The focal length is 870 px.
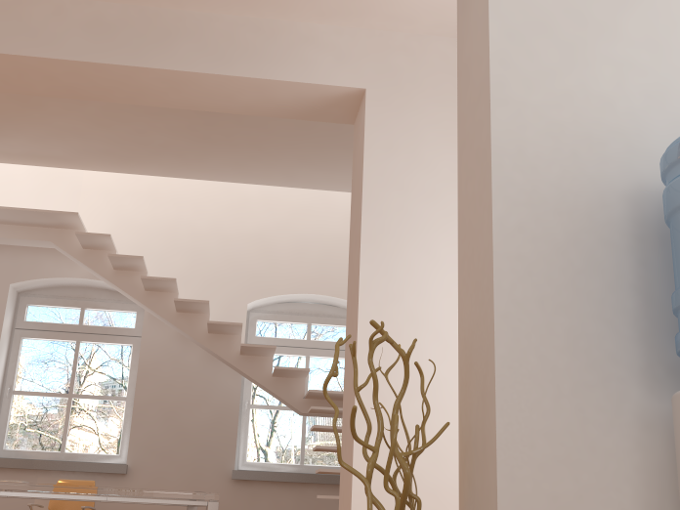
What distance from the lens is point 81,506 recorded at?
23.4ft

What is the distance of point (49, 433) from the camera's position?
32.9 feet

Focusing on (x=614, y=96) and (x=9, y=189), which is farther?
(x=9, y=189)

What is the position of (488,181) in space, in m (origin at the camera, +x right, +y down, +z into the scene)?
(0.39, -0.20, 2.29)

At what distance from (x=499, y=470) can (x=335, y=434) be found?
1.29 feet

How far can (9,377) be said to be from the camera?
27.7 ft

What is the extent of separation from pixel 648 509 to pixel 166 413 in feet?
21.8

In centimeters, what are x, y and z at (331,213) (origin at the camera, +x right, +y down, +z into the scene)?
(-9, -43, 900)

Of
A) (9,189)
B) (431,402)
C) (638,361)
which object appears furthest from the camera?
(9,189)

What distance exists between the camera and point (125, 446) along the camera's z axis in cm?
841

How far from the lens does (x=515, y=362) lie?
213 cm

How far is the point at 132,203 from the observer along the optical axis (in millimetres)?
8759

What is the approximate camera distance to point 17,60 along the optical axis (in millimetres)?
4877

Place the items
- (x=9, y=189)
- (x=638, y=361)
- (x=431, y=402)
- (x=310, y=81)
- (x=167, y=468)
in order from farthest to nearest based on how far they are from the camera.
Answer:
(x=9, y=189) > (x=167, y=468) > (x=310, y=81) > (x=431, y=402) > (x=638, y=361)

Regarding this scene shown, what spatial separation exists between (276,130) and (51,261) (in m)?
3.19

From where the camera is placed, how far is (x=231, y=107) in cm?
535

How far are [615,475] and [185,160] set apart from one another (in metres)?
5.66

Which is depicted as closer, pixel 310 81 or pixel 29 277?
pixel 310 81

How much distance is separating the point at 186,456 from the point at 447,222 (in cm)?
437

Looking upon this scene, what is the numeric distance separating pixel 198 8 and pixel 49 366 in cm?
646

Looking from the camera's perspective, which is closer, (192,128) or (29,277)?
(192,128)

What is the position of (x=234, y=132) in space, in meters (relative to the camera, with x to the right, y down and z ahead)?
(-0.81, -0.95, 6.64)

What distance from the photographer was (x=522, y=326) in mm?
2153
